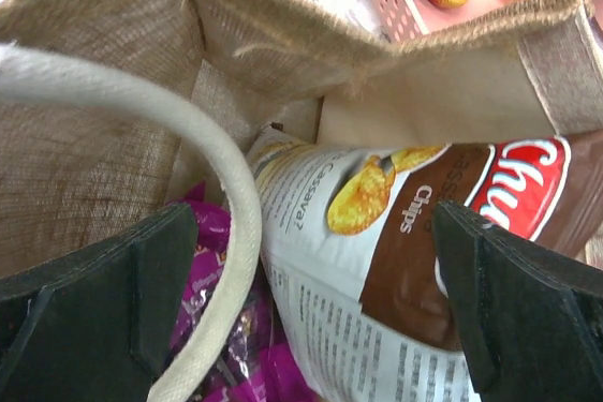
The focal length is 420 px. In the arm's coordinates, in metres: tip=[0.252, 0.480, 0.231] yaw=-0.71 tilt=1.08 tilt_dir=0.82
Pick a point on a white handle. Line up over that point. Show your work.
White handle: pixel (21, 74)
Where the gripper would land: (310, 220)
Error right in the picture ~ -0.068 m
Error up in the picture ~ 0.026 m
Picture right, in the arm's axes = (cos(yaw), sin(yaw)) = (cos(-0.71), sin(-0.71)) = (0.758, -0.652)
Picture up, in the arm's axes = (-sin(yaw), cos(yaw)) = (0.652, 0.758)
Move = error right * picture right + error up * picture up = -0.068 * (0.758, -0.652) + 0.026 * (0.652, 0.758) = (-0.035, 0.064) m
Goal = tip + move = (0.252, 0.480) + (-0.035, 0.064) = (0.217, 0.544) m
Distance to move = sqrt((-0.035)**2 + 0.064**2) = 0.073 m
Lined up to begin with (within 0.02 m)? 0.073 >= 0.02, so no
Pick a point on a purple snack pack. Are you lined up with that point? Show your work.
Purple snack pack: pixel (255, 376)
Where the gripper would land: (310, 220)
Error right in the picture ~ -0.028 m
Error up in the picture ~ -0.079 m
Picture right, in the arm's axes = (cos(yaw), sin(yaw)) = (cos(-0.71), sin(-0.71)) = (0.758, -0.652)
Picture up, in the arm's axes = (-sin(yaw), cos(yaw)) = (0.652, 0.758)
Move = error right * picture right + error up * picture up = -0.028 * (0.758, -0.652) + (-0.079) * (0.652, 0.758) = (-0.073, -0.042) m
Goal = tip + move = (0.252, 0.480) + (-0.073, -0.042) = (0.179, 0.438) m
Distance to move = sqrt((-0.073)**2 + (-0.042)**2) = 0.084 m
Lined up (within 0.02 m)? 0.084 >= 0.02, so no
